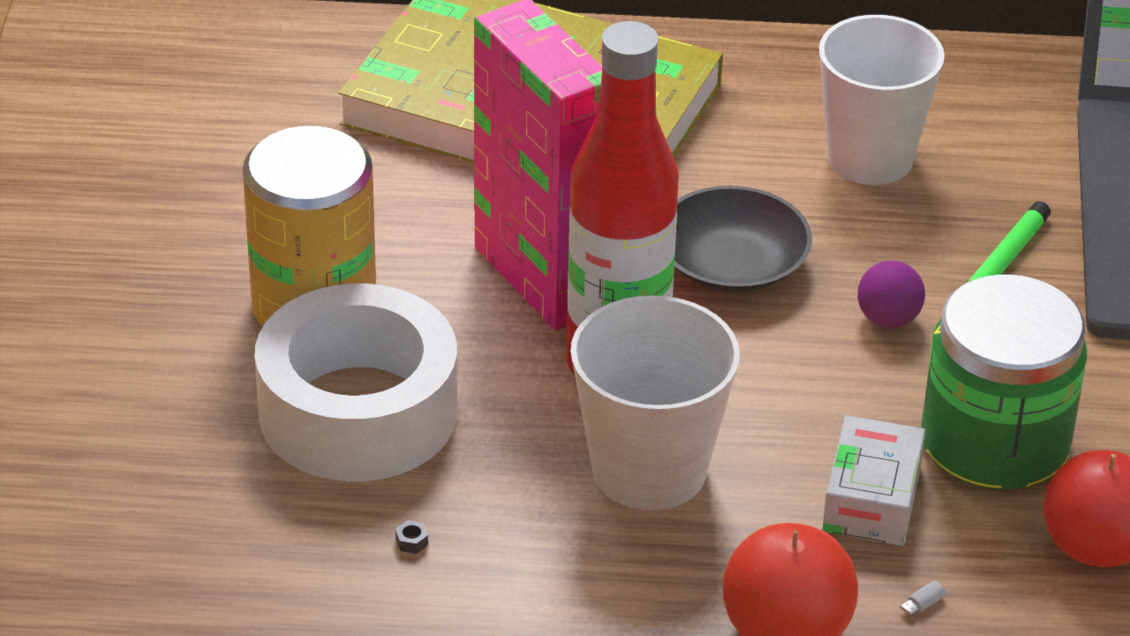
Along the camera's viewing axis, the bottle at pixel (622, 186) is 1.7 m out.
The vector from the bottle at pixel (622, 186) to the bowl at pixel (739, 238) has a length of 0.2 m.
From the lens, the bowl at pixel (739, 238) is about 1.9 m away.
